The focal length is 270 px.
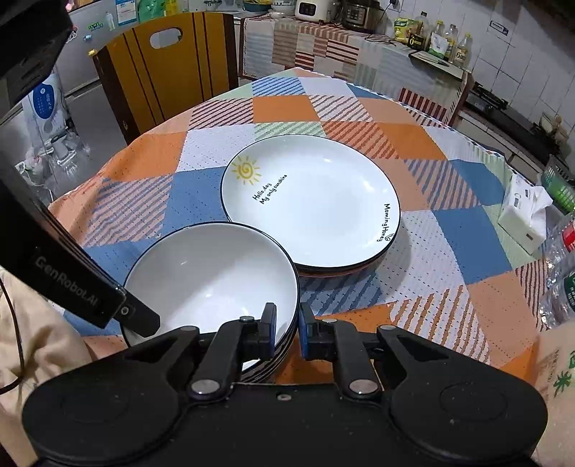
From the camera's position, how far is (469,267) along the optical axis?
0.302 meters

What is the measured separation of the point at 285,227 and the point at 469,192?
351 millimetres

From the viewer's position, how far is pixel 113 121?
1.090 meters

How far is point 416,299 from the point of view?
0.900 ft

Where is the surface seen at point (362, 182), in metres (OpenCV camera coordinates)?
(0.099, -0.085, 0.327)

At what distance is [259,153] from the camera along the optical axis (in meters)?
0.324

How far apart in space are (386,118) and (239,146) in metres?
0.333

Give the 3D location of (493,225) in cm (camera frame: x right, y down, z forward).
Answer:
(35.1, -4.0, 34.9)

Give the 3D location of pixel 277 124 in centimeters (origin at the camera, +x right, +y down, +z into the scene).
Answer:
(-1.2, -22.8, 45.6)

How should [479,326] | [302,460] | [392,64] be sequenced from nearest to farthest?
[302,460] < [479,326] < [392,64]

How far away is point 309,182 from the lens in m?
0.330

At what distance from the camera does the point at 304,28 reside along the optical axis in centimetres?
111.6

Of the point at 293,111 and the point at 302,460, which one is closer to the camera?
the point at 302,460

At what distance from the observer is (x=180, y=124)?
45.0 cm

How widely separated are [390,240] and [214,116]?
41.0 cm

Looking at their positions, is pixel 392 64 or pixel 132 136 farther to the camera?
pixel 392 64

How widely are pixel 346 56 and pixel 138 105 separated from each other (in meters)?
1.127

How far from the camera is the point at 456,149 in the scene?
0.469m

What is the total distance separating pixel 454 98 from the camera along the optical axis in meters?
0.947

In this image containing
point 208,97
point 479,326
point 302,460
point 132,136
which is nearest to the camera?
point 302,460

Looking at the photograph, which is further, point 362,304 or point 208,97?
point 208,97

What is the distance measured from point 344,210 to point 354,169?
66 mm

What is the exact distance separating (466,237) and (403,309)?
0.174 metres
